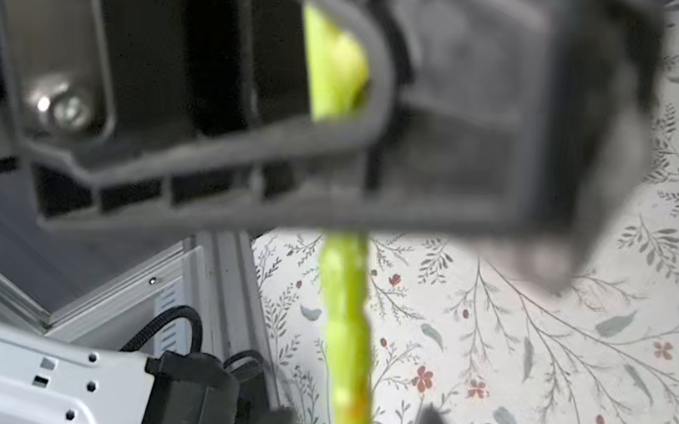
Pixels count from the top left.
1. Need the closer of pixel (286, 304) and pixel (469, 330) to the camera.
Pixel (469, 330).
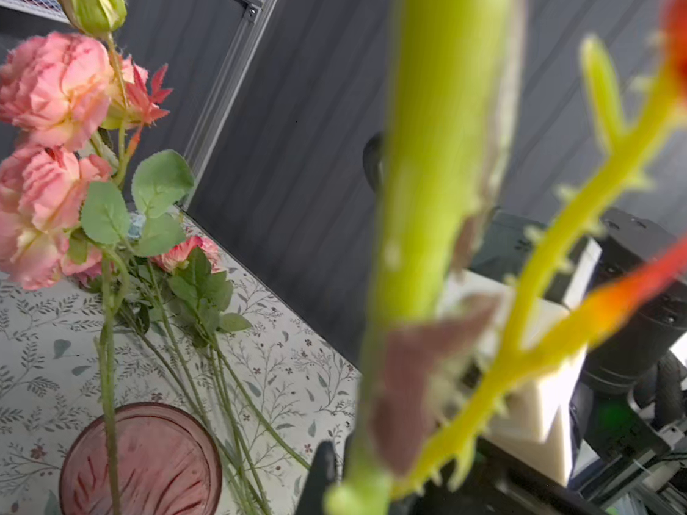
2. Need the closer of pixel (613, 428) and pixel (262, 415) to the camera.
Pixel (613, 428).
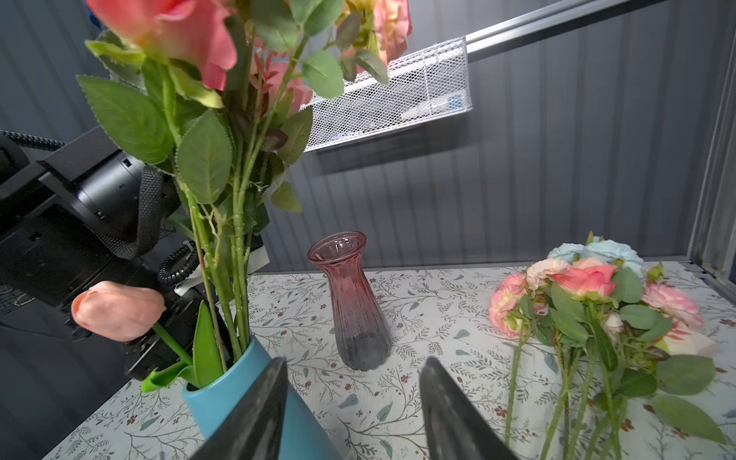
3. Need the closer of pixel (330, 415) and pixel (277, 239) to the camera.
Pixel (330, 415).
